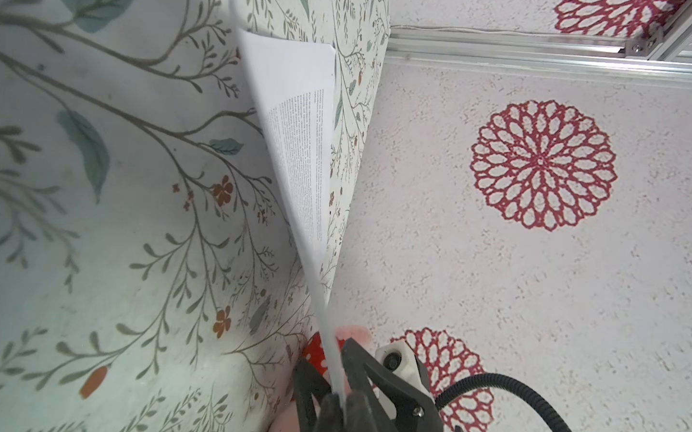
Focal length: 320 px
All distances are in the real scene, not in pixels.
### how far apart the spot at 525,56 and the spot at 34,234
24.8 inches

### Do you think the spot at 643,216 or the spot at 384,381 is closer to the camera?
the spot at 384,381

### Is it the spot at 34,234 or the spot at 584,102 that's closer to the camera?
the spot at 34,234

